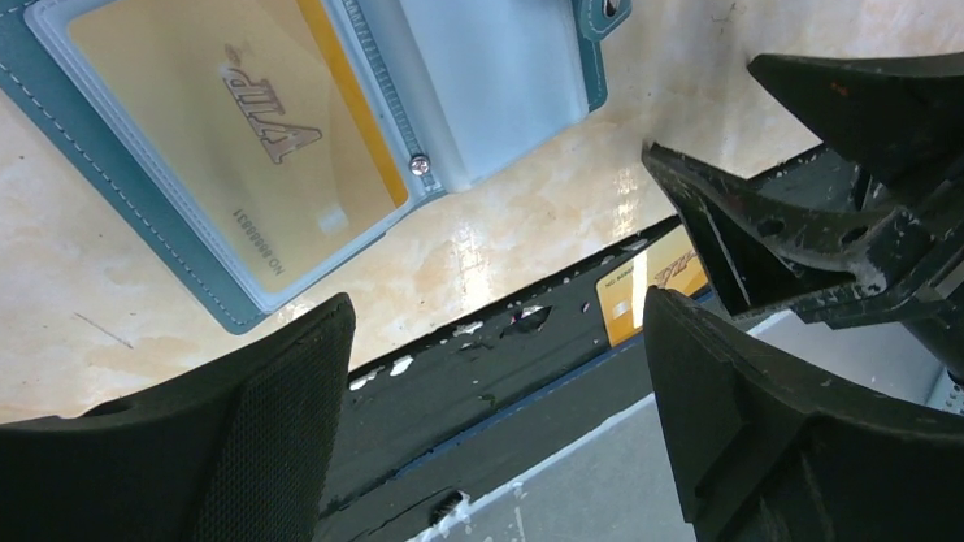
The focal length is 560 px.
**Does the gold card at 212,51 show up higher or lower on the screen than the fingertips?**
Higher

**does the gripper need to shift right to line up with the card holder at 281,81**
No

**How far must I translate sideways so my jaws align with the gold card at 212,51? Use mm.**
Left 71 mm

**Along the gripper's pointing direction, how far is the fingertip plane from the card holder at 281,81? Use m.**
Roughly 0.043 m

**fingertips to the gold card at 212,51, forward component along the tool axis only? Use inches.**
Roughly 1.5 in

